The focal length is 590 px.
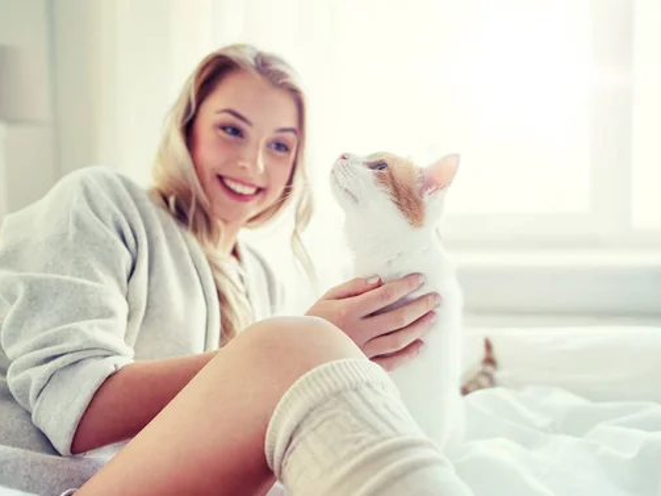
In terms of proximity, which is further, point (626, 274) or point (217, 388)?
point (626, 274)

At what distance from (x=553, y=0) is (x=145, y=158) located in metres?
1.27

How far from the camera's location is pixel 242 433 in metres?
0.49

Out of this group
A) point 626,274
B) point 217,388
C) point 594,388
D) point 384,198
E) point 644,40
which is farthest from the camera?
point 644,40

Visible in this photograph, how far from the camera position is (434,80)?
68.5 inches

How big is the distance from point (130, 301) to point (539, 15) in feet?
4.78

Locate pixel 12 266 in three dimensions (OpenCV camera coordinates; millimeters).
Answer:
(-430, 25, 799)

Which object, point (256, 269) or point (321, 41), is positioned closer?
point (256, 269)

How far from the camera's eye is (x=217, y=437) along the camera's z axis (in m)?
0.50

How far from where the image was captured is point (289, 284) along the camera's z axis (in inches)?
59.2

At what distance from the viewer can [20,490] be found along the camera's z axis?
0.63 m

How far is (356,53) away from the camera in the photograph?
5.55 ft

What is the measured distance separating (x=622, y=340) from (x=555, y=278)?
0.29 meters

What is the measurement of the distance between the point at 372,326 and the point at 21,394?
44 centimetres

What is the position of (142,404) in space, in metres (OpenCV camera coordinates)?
(-0.22, 0.18, 0.69)

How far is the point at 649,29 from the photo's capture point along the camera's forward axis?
1.68 meters

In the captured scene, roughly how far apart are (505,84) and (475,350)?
35.2 inches

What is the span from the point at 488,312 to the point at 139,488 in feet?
3.64

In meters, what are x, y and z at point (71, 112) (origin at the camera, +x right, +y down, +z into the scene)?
(-0.78, -0.41, 1.77)

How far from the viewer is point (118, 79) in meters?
1.62

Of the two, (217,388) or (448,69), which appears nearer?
(217,388)

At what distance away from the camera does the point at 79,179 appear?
0.85 metres

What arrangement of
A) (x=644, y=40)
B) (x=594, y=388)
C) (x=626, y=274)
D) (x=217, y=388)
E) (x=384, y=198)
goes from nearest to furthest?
1. (x=217, y=388)
2. (x=384, y=198)
3. (x=594, y=388)
4. (x=626, y=274)
5. (x=644, y=40)
